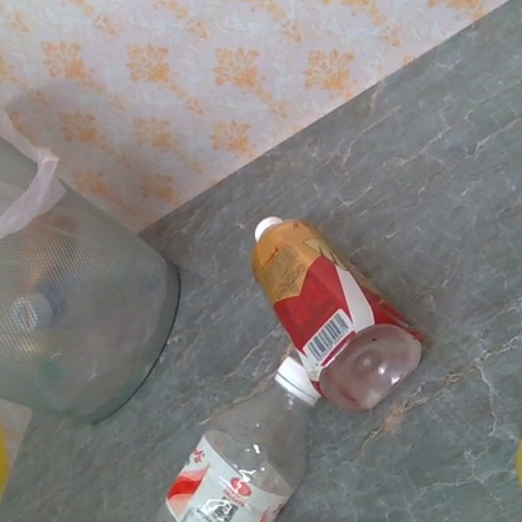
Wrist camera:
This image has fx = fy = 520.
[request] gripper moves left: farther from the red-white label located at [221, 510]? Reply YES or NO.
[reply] NO.
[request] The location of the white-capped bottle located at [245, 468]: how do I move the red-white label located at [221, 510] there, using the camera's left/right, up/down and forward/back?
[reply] Right by 1.4 centimeters, up by 2.3 centimeters and forward by 0.4 centimeters.
